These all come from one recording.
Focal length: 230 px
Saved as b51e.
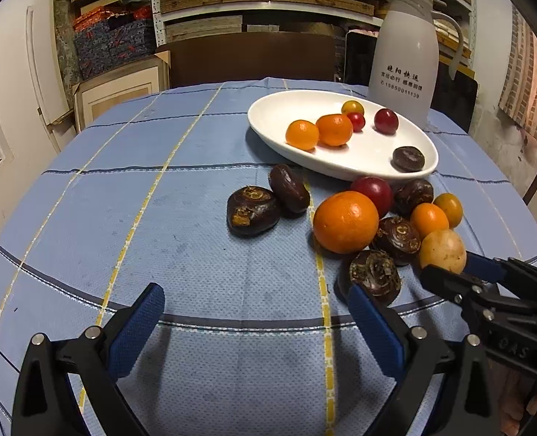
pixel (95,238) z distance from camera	16.7 cm.
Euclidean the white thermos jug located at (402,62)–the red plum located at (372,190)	32.0 cm.
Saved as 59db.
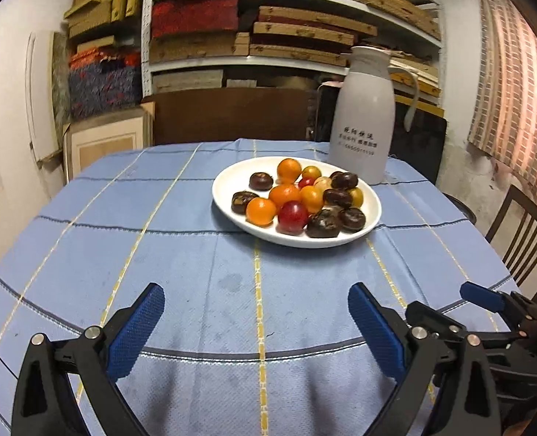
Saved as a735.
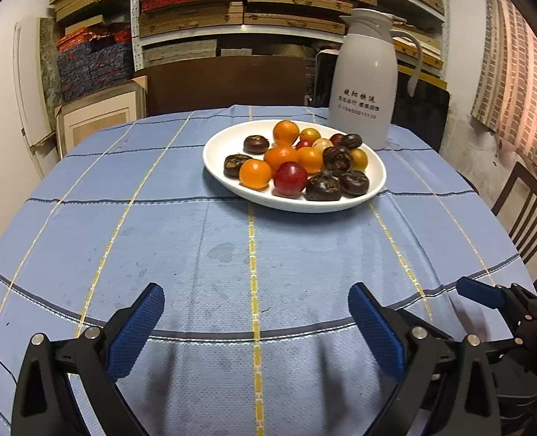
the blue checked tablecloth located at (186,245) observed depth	21.0 cm.
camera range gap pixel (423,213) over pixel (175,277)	8.9 cm.
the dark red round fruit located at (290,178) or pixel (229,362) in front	Pixel (229,362).
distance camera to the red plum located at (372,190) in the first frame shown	16.4 cm.
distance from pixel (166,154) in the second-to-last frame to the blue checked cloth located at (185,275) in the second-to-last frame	42.2 cm.
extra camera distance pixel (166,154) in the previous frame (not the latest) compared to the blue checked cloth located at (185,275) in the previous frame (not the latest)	30.7 cm.
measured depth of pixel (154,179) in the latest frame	29.6 cm.
